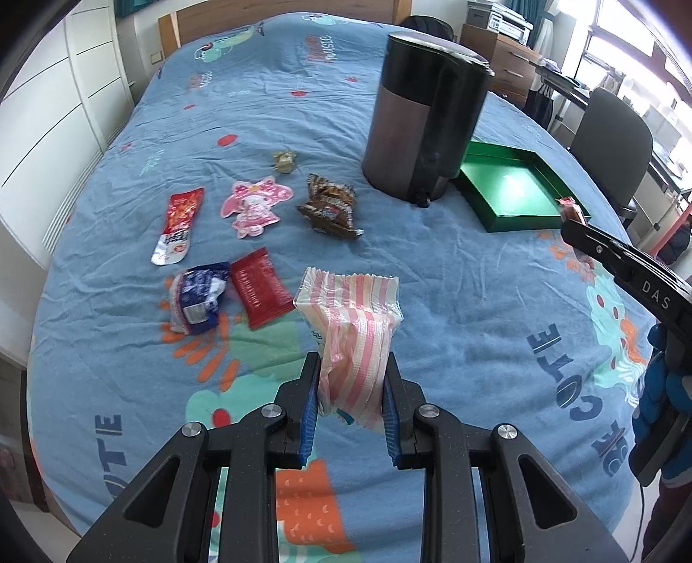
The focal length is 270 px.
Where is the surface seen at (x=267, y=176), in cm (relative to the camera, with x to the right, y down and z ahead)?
(-12.5, -18.2, 37.5)

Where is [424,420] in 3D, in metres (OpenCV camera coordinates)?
(0.023, 0.038, 0.071)

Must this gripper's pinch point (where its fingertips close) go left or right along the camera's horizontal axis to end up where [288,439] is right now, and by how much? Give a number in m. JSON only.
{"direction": "left", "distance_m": 0.017}

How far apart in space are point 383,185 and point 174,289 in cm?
31.5

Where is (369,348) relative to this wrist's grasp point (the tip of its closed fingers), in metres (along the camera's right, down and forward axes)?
(0.008, -0.014, -0.032)

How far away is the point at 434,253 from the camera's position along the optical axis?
313 mm

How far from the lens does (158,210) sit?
1.106 feet

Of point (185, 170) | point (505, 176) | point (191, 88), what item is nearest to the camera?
point (185, 170)

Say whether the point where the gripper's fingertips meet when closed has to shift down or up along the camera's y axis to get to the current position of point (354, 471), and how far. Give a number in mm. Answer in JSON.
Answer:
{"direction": "down", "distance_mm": 124}

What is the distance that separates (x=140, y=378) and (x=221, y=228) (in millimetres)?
219

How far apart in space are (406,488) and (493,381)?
0.141 m

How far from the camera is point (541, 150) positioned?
1.697 feet

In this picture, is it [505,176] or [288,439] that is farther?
[505,176]

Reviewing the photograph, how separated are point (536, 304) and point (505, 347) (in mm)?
85

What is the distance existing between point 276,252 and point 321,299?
22.1cm

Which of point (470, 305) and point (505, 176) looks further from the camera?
point (505, 176)

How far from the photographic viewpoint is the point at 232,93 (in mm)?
598

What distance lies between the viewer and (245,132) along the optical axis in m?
0.440

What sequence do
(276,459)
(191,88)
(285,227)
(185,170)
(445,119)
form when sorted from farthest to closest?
(191,88), (185,170), (285,227), (445,119), (276,459)

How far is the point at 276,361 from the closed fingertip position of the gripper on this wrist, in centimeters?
13.8

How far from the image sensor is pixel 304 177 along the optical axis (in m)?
0.372

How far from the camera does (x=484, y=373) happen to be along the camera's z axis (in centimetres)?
24.6

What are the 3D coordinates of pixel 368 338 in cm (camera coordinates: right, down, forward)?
(0.8, 1.7, 10.0)

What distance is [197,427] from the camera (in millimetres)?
63

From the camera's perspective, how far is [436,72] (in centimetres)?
20.1

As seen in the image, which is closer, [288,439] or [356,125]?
[288,439]

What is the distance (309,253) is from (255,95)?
0.611 meters
